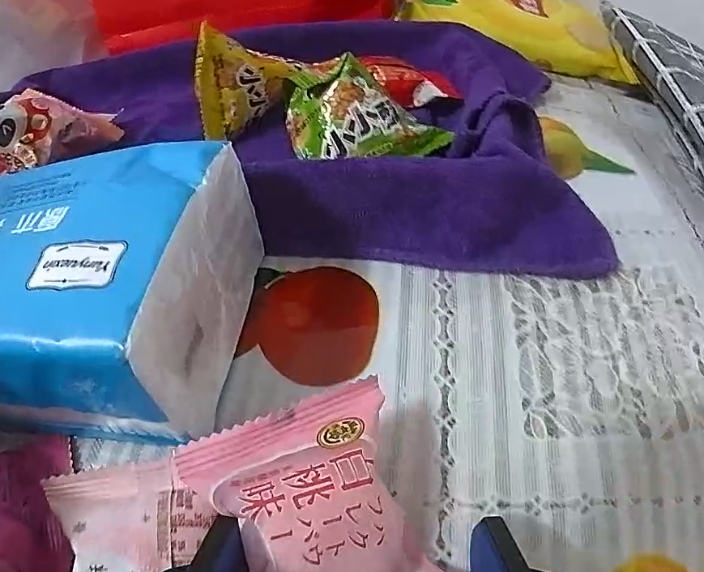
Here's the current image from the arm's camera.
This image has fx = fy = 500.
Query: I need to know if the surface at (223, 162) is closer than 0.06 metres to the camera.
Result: No.
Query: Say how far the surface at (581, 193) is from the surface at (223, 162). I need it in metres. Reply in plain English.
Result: About 0.159 metres, straight-line.
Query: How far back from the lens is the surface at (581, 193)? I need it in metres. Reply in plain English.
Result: Around 0.213 metres.
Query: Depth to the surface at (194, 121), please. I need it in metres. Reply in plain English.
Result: About 0.285 metres from the camera.
